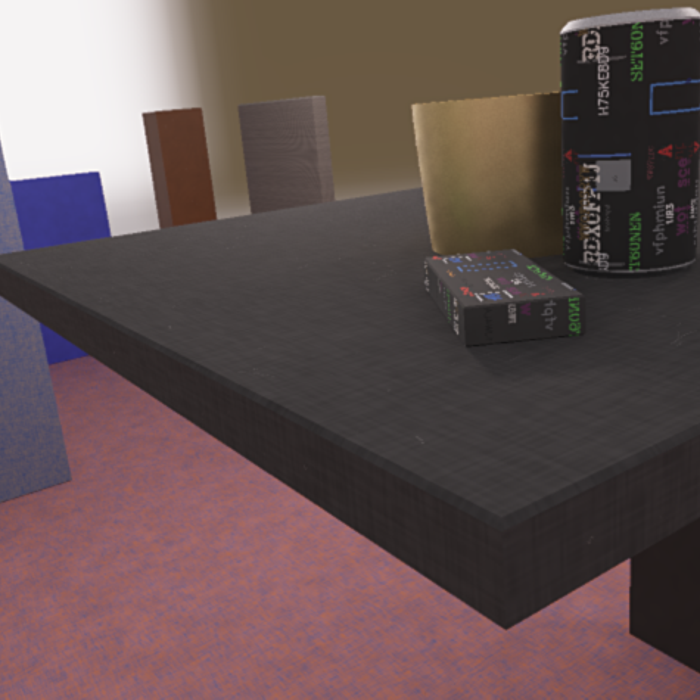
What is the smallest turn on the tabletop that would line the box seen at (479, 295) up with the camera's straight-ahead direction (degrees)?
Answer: 2°
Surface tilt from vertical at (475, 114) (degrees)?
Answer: 3°
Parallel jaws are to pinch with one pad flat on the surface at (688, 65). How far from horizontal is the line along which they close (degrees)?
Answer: 0°
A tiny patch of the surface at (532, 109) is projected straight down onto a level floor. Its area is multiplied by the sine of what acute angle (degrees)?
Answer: 3°
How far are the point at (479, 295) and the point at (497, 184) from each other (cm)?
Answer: 15.3 cm
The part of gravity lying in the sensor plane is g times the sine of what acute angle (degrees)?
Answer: 73°
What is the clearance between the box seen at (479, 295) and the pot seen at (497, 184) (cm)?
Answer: 5.4 cm
